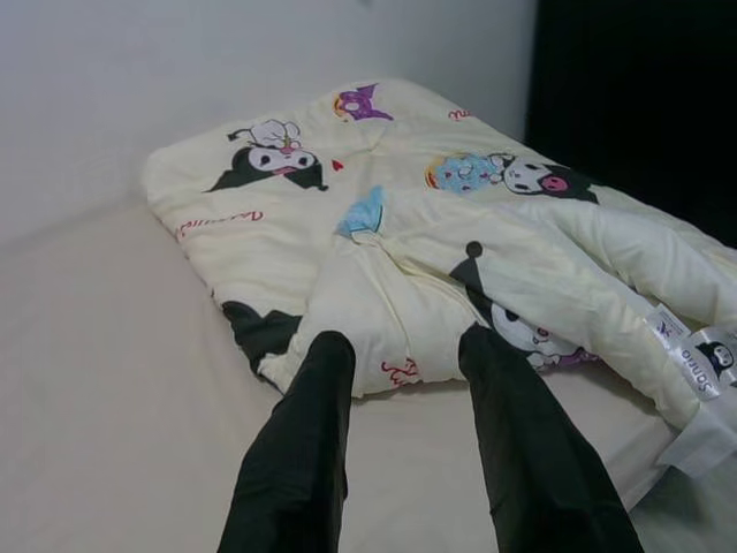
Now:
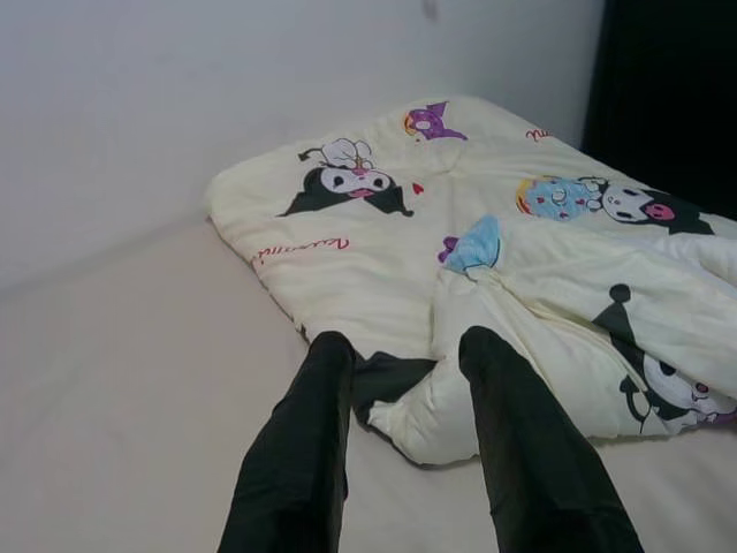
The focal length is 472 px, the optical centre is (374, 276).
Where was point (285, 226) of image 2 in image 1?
[208, 201]
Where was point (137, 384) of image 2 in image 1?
[59, 346]
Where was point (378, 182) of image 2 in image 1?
[302, 160]
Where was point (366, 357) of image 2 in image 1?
[262, 315]
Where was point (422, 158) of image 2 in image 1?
[347, 138]
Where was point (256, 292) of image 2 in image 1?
[179, 262]
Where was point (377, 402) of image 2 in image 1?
[268, 354]
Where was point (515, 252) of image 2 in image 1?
[394, 217]
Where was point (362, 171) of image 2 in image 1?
[289, 150]
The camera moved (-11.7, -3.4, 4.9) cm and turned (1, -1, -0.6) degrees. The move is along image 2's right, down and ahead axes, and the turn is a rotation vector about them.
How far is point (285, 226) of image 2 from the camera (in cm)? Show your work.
Match in image 1: (208, 201)
Lens distortion: small
Without the rotation = (208, 201) rotated by (-1, 1, 0.6) degrees = (218, 208)
Disparity in x = 218 - 285 = -67 px
Pixels from centre = 218 - 374 = -156 px
Depth = (focal length * move right - pixels from centre * move ahead) / disparity = (472 * (-11.7) - (-156) * 4.9) / (-67) = (-5522.4 - (-764.4)) / (-67) = -4758 / (-67) = 71.0 cm
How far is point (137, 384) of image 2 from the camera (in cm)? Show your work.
Match in image 1: (59, 346)
Lens distortion: small
Without the rotation = (59, 346) rotated by (-1, 1, 0.6) degrees = (69, 350)
Disparity in x = 69 - 137 = -68 px
Pixels from centre = 69 - 374 = -305 px
Depth = (focal length * move right - pixels from centre * move ahead) / disparity = (472 * (-11.7) - (-305) * 4.9) / (-68) = (-5522.4 - (-1494.5)) / (-68) = -4027.9 / (-68) = 59.2 cm
